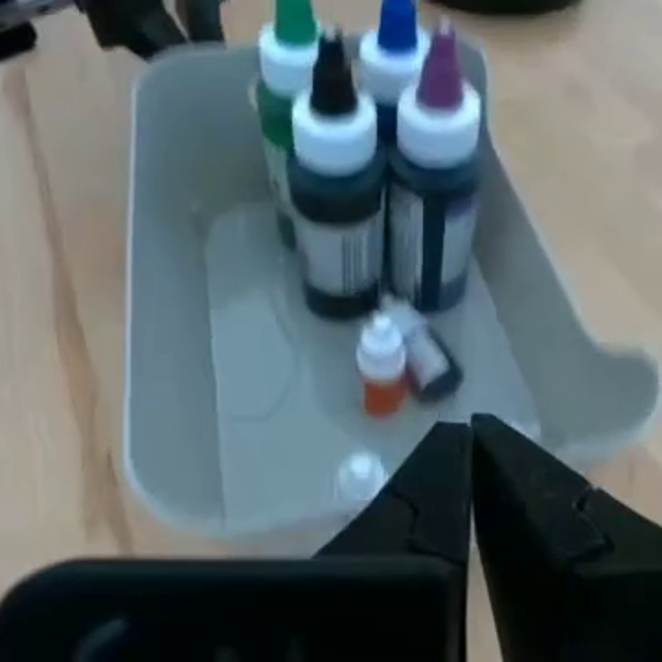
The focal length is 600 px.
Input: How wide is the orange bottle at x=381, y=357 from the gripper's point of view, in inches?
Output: 0.6 in
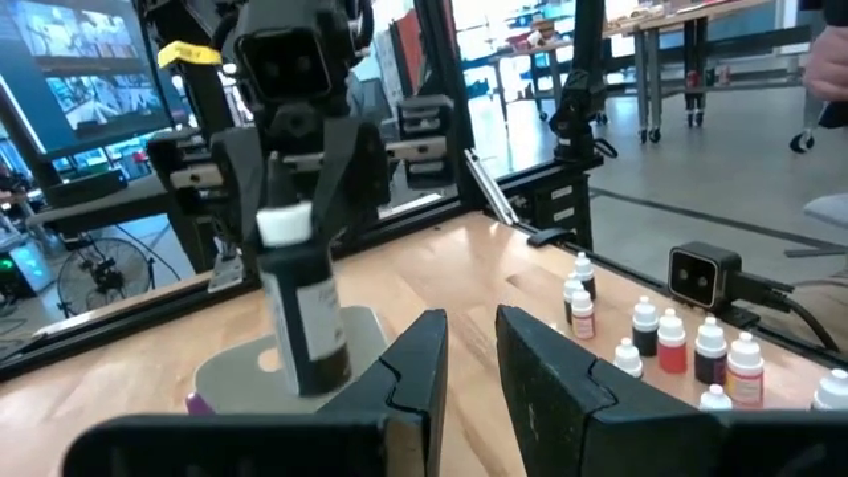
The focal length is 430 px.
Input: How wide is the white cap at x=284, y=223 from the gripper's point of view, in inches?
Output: 0.6 in
